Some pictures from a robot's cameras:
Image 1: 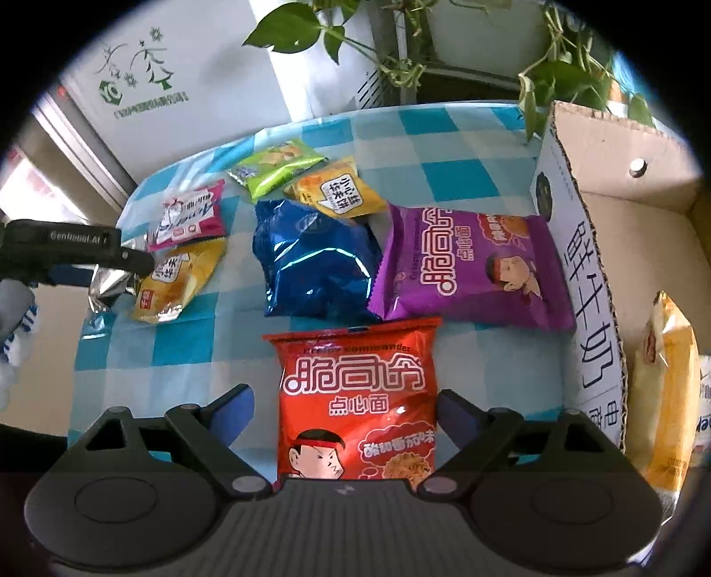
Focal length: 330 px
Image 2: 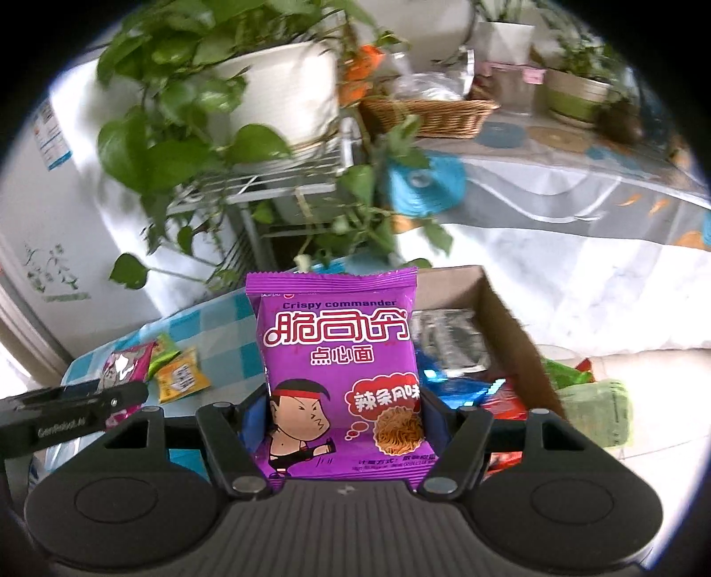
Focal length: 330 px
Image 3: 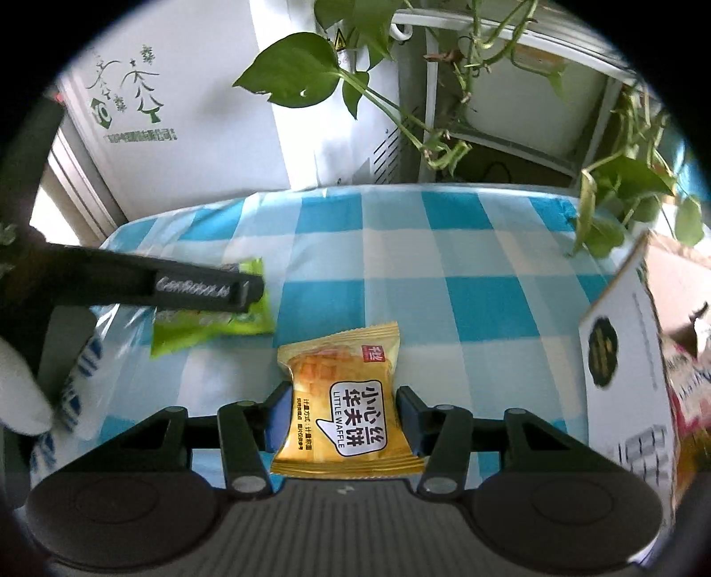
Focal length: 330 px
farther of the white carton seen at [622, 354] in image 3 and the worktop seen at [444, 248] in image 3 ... the worktop
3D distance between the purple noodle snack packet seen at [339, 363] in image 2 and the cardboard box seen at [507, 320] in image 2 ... 8.9 inches
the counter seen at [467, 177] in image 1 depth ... 9.9 inches
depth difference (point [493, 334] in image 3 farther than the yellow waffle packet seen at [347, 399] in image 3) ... 2.2 inches
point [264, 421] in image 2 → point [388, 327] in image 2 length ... 2.4 inches
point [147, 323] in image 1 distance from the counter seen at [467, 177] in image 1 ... 11.4 inches
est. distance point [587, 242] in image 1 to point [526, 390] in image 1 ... 3.5 inches
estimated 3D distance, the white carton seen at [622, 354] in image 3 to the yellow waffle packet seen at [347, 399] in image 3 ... 5.4 inches
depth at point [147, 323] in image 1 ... 9.1 inches
